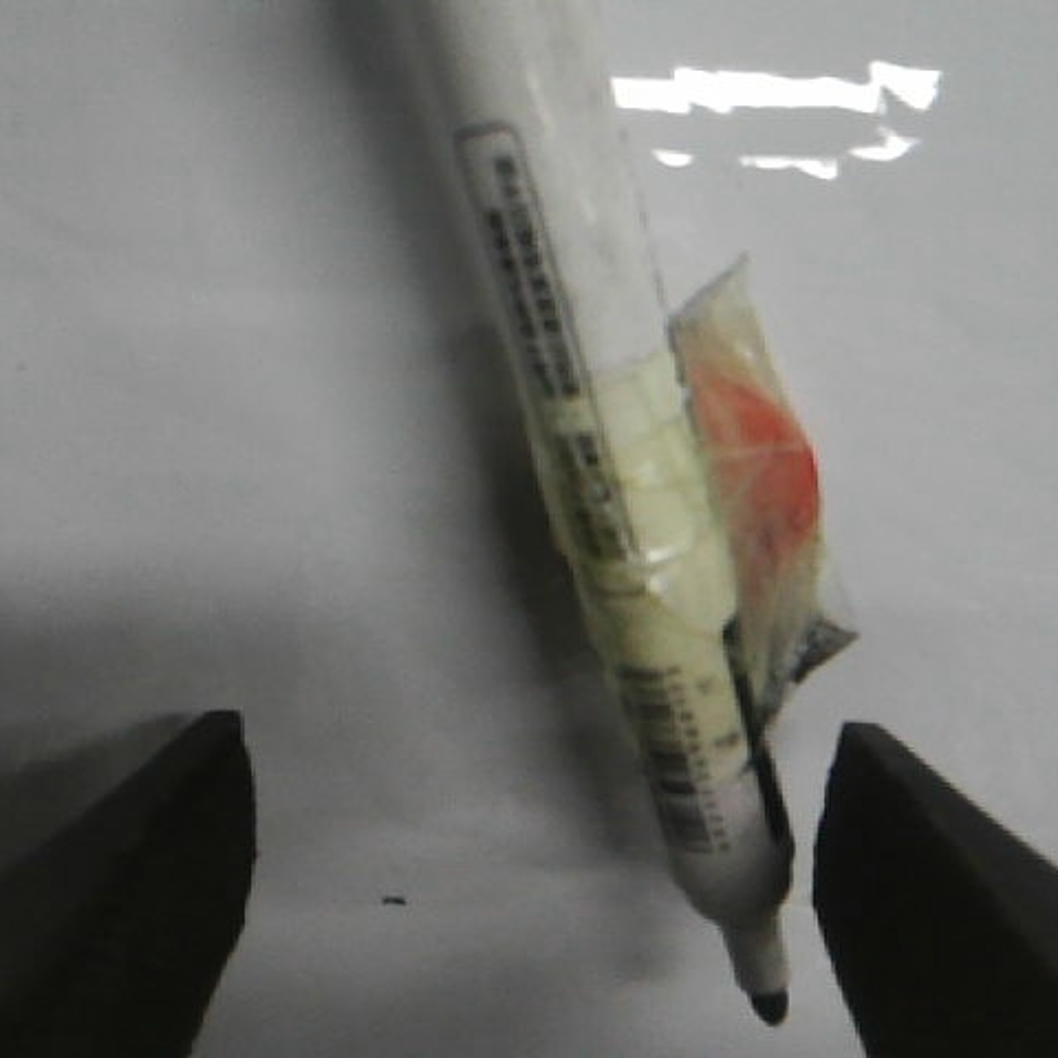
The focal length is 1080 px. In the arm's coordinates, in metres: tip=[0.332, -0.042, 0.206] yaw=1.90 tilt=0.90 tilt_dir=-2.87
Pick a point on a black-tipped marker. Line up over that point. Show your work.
Black-tipped marker: pixel (772, 1003)
Going straight down, the gripper lands at: (515, 861)
Error right in the image ≈ 0.029 m
Error up in the image ≈ -0.016 m
Image right, in the arm's axes = (cos(yaw), sin(yaw)) = (cos(1.90), sin(1.90)) = (-0.323, 0.946)
Image up, in the arm's axes = (-sin(yaw), cos(yaw)) = (-0.946, -0.323)
Move = error right * image right + error up * image up = 0.029 * (-0.323, 0.946) + (-0.016) * (-0.946, -0.323) = (0.006, 0.033) m
Goal = tip + move = (0.332, -0.042) + (0.006, 0.033) = (0.338, -0.009) m
Length of the move = sqrt(0.006^2 + 0.033^2) = 0.034 m
Already lined up (within 0.02 m)? 0.034 >= 0.02, so no
